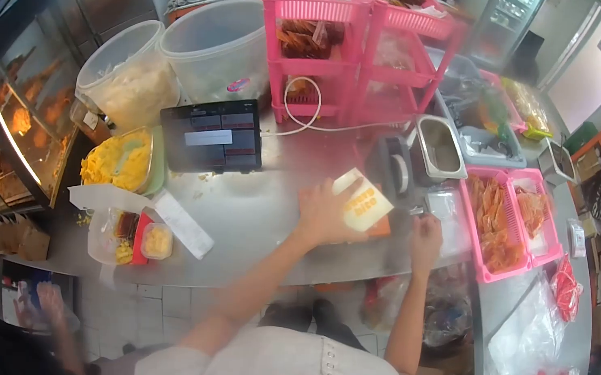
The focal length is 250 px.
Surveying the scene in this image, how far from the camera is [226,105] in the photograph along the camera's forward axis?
0.51 m

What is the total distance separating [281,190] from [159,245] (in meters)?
0.31

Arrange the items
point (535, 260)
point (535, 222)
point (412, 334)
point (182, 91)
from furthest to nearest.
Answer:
point (182, 91) → point (535, 222) → point (535, 260) → point (412, 334)

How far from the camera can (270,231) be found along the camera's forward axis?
1.827ft

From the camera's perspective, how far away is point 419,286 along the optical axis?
1.249 feet

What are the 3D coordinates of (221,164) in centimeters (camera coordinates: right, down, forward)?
(-19.0, -5.7, 57.7)

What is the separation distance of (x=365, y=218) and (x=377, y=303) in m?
0.44

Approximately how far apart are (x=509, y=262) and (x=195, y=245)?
741 mm

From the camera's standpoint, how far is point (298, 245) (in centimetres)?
38.2

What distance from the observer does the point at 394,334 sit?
36.5 centimetres

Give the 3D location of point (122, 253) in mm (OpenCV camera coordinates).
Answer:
(-416, 142, 455)

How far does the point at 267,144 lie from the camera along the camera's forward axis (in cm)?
63.6

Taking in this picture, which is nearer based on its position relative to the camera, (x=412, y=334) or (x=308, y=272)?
(x=412, y=334)

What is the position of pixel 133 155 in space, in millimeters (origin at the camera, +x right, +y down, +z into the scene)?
(-427, -88, 528)

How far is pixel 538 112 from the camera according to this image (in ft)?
2.03

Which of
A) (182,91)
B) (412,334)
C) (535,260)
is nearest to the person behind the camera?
(412,334)

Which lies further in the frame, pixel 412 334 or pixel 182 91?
pixel 182 91

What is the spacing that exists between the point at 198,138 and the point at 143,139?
21.1 cm

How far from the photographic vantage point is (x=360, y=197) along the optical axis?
44.4cm

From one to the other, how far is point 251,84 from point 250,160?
20.6cm

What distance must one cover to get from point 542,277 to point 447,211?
41.3 cm

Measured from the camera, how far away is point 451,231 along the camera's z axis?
50.2cm

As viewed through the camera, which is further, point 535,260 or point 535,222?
point 535,222
